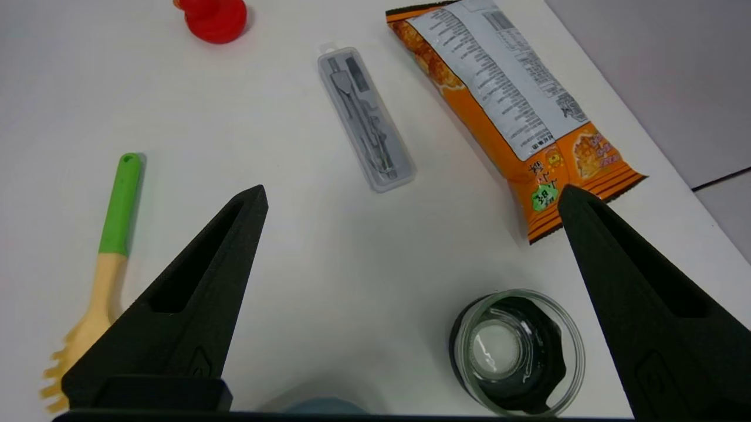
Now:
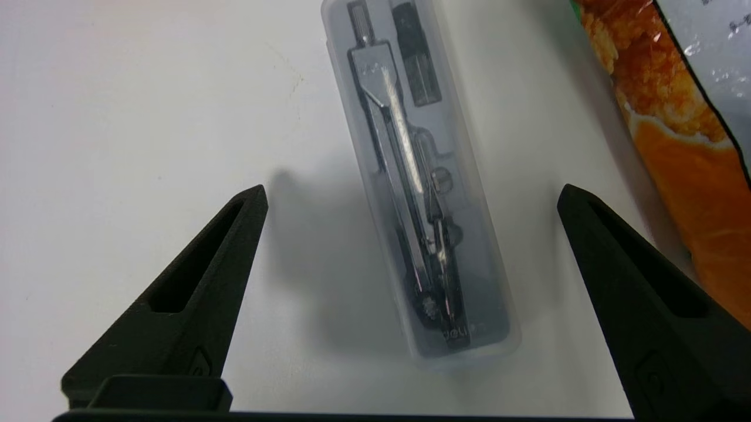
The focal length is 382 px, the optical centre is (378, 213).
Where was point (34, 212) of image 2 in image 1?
[186, 156]
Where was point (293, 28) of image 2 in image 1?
[302, 71]
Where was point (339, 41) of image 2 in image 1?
[326, 71]
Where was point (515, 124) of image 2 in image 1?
[400, 99]
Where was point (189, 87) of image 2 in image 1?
[258, 97]
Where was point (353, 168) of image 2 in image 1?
[336, 122]
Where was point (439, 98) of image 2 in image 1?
[368, 88]
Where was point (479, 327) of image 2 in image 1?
[399, 166]
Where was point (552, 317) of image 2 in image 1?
[430, 170]
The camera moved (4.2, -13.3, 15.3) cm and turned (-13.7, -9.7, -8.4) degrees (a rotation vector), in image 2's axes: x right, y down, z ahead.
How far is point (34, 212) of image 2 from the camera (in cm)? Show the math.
Match in image 1: (186, 156)
Lens distortion: small
With the camera's turn undone = (186, 156) rotated by (13.7, 9.7, 8.4) degrees = (267, 41)
Disparity in x = 267 - 34 = 233 px
Pixels from centre = 267 - 378 = -111 px
Depth = (focal length * move right - pixels from centre * move ahead) / disparity = (382 * 4.2 - (-111) * 15.3) / 233 = (1604.4 - (-1698.3)) / 233 = 3302.7 / 233 = 14.2 cm
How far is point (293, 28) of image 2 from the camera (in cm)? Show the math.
Match in image 1: (302, 71)
Lens distortion: small
With the camera's turn undone = (302, 71) rotated by (13.7, 9.7, 8.4) degrees = (393, -48)
Disparity in x = 393 - 293 = 100 px
Pixels from centre = 393 - 378 = 15 px
Depth = (focal length * move right - pixels from centre * move ahead) / disparity = (382 * 4.2 - 15 * 15.3) / 100 = (1604.4 - 229.5) / 100 = 1374.9 / 100 = 13.7 cm
